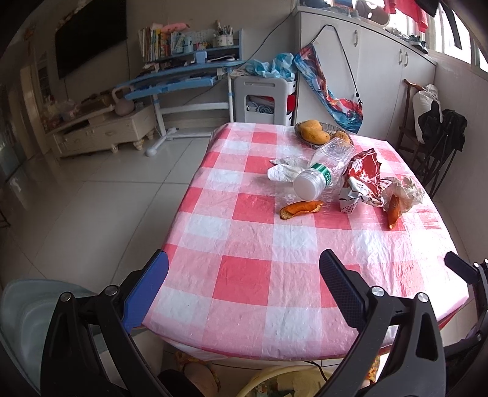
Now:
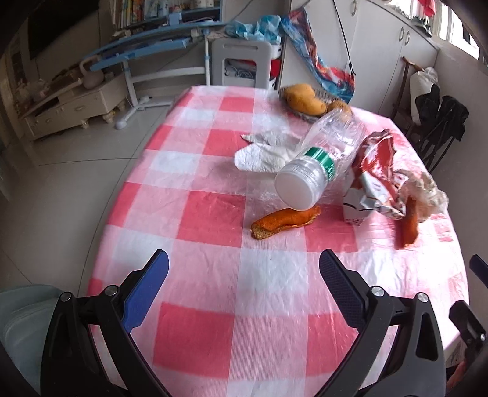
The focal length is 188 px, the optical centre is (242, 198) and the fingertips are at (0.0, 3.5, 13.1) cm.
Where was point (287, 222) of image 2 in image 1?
[302, 208]
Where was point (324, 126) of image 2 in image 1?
[326, 151]
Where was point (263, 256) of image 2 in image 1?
[288, 229]
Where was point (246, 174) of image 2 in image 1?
[275, 184]
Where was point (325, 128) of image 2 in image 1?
[327, 152]
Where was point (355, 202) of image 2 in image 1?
[345, 196]
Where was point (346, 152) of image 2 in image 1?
[339, 166]
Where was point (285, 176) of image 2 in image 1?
[298, 179]
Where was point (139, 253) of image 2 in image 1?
[207, 227]
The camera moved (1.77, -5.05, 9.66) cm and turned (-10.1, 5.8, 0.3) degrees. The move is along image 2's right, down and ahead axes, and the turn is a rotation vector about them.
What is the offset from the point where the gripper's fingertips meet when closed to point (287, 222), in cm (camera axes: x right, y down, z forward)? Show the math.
Match in image 1: (302, 208)
Lens distortion: small
Corrected for the turn = (302, 208) rotated by (10.1, -5.8, -0.3) degrees = (282, 175)
Disparity in y = 175 - 222 = -47 px
Pixels from centre = 175 - 198 = -23 px
Depth = (focal length * move down - pixels from centre * move ahead) / disparity = (188 * (-5.05) - (-23) * 9.66) / (-47) = (-949.4 - (-222.18)) / (-47) = -727.22 / (-47) = 15.5 cm
Right of the camera = (x - centre x) * depth / focal length = (287 - 242) * 15.5 / 188 = 3.7 cm
Down from the camera = (y - centre y) * depth / focal length = (222 - 198) * 15.5 / 188 = 2.0 cm
Offset = (right, down, depth) - fingertips = (3.7, 2.0, 15.5) - (0.0, 3.5, 13.1) = (3.7, -1.5, 2.4) cm
Between the fingers? no
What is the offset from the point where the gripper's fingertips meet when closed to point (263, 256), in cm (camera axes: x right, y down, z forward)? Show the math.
Match in image 1: (288, 229)
Lens distortion: small
Corrected for the turn = (288, 229) rotated by (10.1, -5.8, -0.3) degrees = (268, 195)
Disparity in y = 195 - 256 = -61 px
Pixels from centre = 195 - 198 = -3 px
Depth = (focal length * move down - pixels from centre * move ahead) / disparity = (188 * (-5.05) - (-3) * 9.66) / (-61) = (-949.4 - (-28.98)) / (-61) = -920.42 / (-61) = 15.1 cm
Right of the camera: about 1.7 cm
Down from the camera: about 4.9 cm
Offset = (right, down, depth) - fingertips = (1.7, 4.9, 15.1) - (0.0, 3.5, 13.1) = (1.7, 1.4, 2.0) cm
Between the fingers? no
